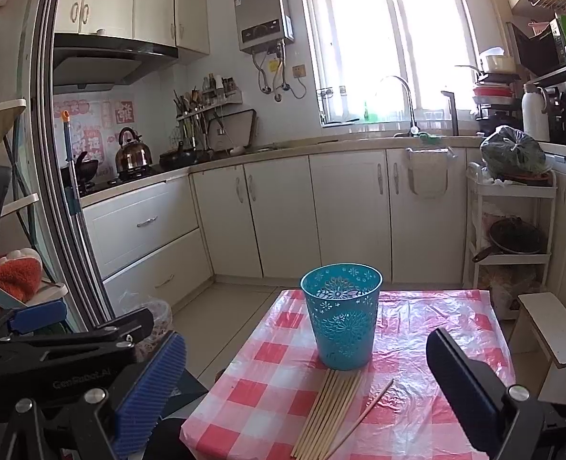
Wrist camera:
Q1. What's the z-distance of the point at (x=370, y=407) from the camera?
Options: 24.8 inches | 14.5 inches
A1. 14.5 inches

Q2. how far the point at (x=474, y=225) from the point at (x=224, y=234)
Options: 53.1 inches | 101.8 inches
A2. 53.1 inches

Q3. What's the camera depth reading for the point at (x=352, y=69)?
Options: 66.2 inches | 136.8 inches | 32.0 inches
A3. 66.2 inches

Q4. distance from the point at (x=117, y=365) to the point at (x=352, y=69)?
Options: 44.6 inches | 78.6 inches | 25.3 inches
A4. 78.6 inches

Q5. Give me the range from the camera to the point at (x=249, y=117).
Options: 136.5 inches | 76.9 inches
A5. 76.9 inches

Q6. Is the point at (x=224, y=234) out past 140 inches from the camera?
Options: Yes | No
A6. No

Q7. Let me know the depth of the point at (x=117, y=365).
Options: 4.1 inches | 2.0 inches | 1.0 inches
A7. 4.1 inches

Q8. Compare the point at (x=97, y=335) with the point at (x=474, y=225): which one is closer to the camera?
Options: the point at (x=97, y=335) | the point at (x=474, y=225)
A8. the point at (x=97, y=335)

